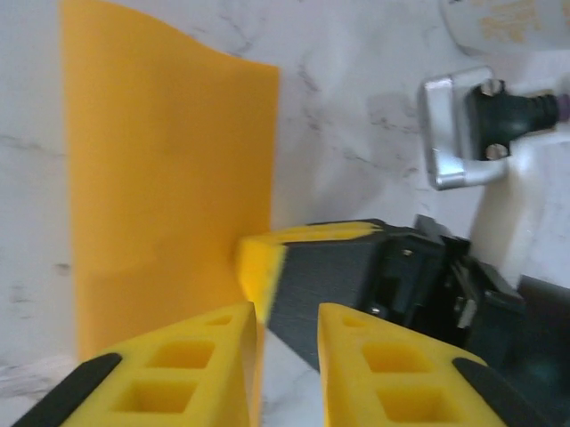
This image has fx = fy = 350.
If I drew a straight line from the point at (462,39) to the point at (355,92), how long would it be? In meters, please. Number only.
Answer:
0.099
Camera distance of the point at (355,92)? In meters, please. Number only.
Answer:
0.193
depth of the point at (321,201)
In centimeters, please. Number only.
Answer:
19.2
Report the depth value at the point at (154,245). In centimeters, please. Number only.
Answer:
14.3
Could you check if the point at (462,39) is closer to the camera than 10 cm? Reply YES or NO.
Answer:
NO
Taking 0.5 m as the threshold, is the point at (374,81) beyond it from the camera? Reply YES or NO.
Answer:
NO
